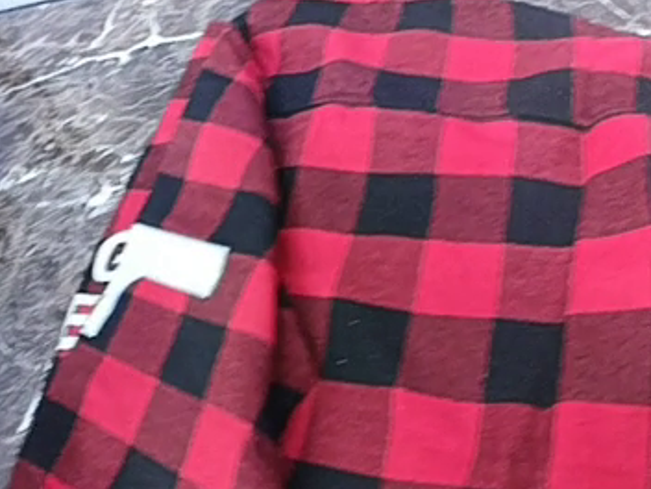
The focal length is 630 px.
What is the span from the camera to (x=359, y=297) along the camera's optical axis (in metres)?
0.30

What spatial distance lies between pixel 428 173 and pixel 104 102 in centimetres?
27.4

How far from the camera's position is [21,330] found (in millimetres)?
367

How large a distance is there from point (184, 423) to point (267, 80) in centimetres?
22.3

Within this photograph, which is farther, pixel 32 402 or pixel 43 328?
pixel 43 328

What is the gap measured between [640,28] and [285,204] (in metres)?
0.25

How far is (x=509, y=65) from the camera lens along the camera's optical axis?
0.36m

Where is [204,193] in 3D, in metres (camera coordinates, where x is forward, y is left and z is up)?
(0.344, 0.066, 0.028)

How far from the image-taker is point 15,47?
57.9 centimetres

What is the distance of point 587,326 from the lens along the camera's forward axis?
0.25m

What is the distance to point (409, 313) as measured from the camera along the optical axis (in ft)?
0.96

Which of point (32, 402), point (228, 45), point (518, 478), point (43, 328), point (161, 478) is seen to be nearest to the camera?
point (518, 478)

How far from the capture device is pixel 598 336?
24.6 centimetres

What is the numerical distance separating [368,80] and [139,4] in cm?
28.1

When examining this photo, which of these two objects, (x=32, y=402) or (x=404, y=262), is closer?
(x=404, y=262)

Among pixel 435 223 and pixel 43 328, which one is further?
pixel 43 328

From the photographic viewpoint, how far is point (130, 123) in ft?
1.45

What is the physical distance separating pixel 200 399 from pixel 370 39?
249mm

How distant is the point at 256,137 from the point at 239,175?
2.8 centimetres

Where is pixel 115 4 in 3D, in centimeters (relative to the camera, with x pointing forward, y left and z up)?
(55.4, 19.9, 23.0)

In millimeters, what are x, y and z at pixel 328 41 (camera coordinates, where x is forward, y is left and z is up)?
(406, -2, 134)

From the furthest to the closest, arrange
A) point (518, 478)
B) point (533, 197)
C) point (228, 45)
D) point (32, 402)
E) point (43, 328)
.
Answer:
point (228, 45), point (43, 328), point (32, 402), point (533, 197), point (518, 478)

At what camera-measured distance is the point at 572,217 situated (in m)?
0.29
